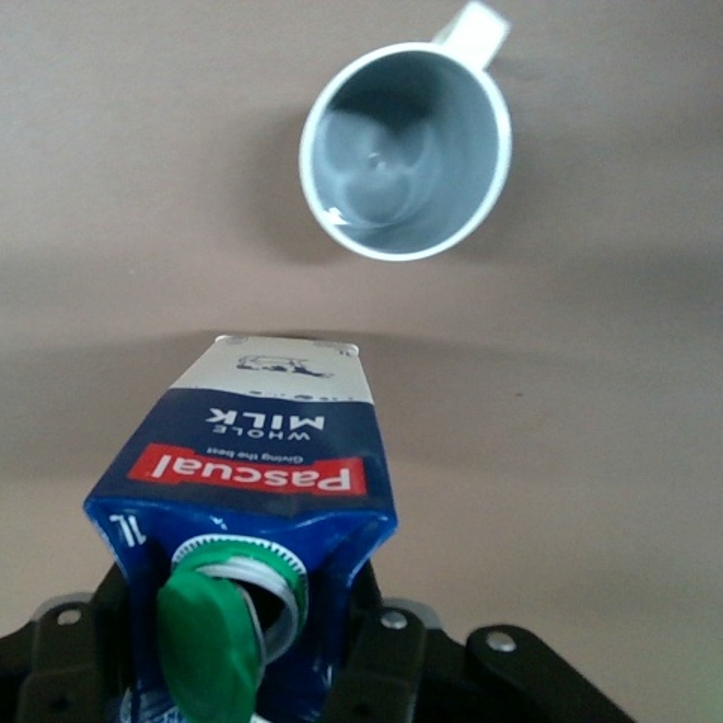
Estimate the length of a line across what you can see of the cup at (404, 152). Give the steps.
Physical size ≈ 8.5 cm
Endpoints: (307, 203), (505, 101)
Size in pixels = √((505 − 307)² + (203 − 101)²) = 223 px
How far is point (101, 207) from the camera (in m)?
0.332
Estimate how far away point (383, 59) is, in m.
0.224
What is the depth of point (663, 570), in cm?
39.8
